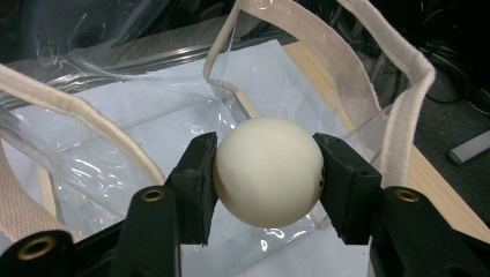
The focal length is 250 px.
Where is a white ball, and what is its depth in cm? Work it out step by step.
Position in the image: (269, 158)
Edge pixels: (214, 169), (321, 175)
Size in the image = √((321 − 214)² + (175 − 169)²) = 107 px
True size ≈ 3.6 cm
Distance = focal length × true size / size in the image = 250 × 3.6 / 107 = 8.4 cm
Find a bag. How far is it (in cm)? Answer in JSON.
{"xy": [335, 76], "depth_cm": 19.3}
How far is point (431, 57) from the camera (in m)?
1.433
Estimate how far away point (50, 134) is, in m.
0.282
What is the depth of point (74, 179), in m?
0.266
